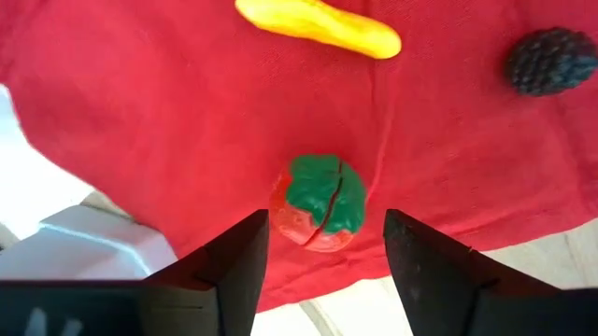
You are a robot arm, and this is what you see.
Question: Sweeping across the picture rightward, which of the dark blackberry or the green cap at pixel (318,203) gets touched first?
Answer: the green cap

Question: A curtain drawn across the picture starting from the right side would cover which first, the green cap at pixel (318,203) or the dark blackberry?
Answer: the dark blackberry

